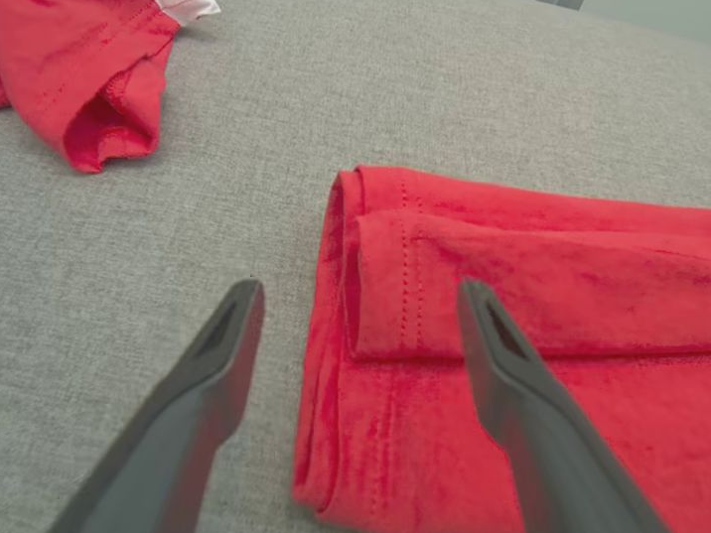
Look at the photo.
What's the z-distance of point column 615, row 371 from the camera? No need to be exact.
The camera is 6 in from point column 615, row 371.
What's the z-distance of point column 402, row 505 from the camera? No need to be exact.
The camera is 5 in from point column 402, row 505.
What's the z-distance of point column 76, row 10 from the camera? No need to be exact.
The camera is 7 in from point column 76, row 10.
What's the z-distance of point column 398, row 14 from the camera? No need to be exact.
The camera is 12 in from point column 398, row 14.
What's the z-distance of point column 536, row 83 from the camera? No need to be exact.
The camera is 11 in from point column 536, row 83.
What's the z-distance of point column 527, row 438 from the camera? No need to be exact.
The camera is 3 in from point column 527, row 438.
